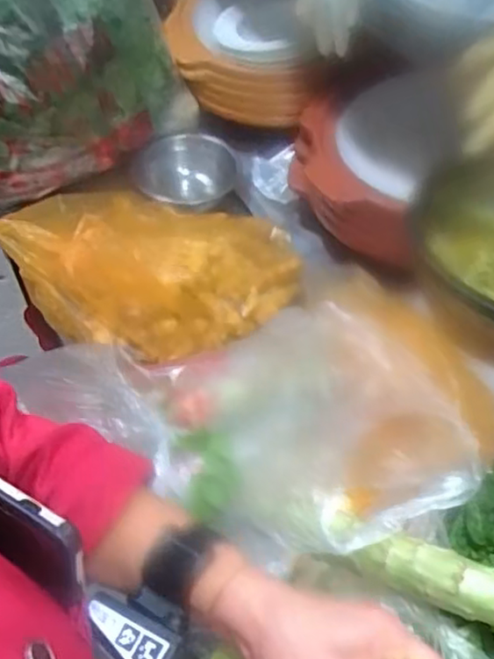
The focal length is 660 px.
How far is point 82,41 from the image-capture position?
0.903 meters

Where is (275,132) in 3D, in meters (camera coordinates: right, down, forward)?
(0.049, -0.328, 1.161)

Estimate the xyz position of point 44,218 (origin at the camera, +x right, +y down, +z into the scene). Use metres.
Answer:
(-0.280, -0.149, 0.929)

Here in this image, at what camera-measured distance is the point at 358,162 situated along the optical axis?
3.742 ft

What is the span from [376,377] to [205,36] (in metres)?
0.883

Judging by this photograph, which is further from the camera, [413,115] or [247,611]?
[413,115]

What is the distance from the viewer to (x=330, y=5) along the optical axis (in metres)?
0.970

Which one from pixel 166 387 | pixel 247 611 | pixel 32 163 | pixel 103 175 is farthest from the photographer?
pixel 103 175

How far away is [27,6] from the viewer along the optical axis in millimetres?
883

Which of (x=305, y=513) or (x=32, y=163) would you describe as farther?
(x=32, y=163)

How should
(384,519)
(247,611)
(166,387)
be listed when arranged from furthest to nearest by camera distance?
(166,387) → (384,519) → (247,611)

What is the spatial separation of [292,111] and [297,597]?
0.926m

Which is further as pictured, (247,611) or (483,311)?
(483,311)

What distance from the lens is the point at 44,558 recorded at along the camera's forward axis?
0.288 m

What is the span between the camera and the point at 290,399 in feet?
2.170

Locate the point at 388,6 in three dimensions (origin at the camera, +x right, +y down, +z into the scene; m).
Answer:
(0.185, -0.416, 0.912)

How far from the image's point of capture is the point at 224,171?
3.664 ft

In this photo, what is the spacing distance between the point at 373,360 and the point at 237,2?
0.823 m

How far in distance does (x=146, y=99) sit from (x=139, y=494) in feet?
2.578

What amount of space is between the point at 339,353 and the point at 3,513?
1.322ft

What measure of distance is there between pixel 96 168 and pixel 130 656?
0.871m

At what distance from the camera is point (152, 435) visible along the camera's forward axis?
55.4 centimetres

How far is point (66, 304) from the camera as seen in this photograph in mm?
863
